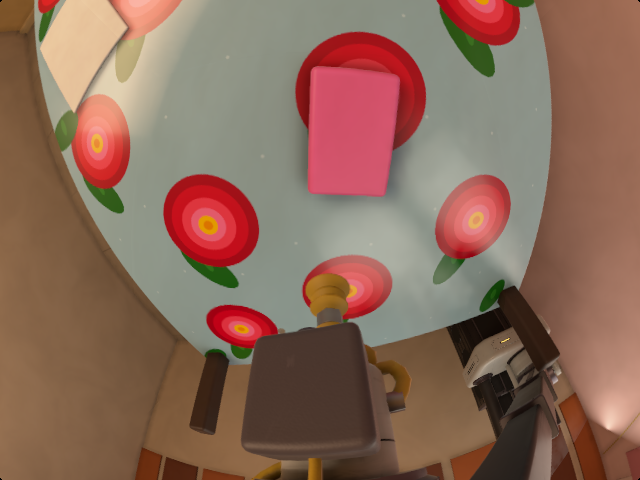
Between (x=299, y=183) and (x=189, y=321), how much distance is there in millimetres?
449

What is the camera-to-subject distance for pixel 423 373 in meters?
1.161

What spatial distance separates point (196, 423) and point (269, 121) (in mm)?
660

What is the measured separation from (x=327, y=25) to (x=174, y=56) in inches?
8.36

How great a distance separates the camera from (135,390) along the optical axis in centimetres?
118.3

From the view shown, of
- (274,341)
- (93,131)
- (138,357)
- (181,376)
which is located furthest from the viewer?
(181,376)

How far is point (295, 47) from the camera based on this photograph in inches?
9.22

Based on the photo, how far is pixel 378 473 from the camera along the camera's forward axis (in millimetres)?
43

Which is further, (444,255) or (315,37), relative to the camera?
(444,255)

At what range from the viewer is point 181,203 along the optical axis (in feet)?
1.140

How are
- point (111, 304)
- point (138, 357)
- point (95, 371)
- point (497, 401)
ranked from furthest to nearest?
point (138, 357)
point (111, 304)
point (95, 371)
point (497, 401)

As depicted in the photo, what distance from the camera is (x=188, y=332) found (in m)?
0.544

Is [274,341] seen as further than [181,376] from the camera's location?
No

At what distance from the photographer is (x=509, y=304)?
459mm

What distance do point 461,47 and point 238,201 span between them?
16.24 inches

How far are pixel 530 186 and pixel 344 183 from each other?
386 millimetres

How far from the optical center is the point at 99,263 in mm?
1241

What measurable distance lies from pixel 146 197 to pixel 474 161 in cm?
55.3

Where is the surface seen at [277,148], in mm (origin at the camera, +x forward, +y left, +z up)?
(310, 58, 126)

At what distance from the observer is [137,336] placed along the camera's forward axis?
1424 mm

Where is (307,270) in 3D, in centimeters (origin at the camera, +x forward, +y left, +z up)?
(42.9, 2.2, -5.5)

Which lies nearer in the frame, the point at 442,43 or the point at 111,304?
the point at 442,43

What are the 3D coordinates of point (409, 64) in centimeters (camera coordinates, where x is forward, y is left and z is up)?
(24.5, -11.9, 23.4)
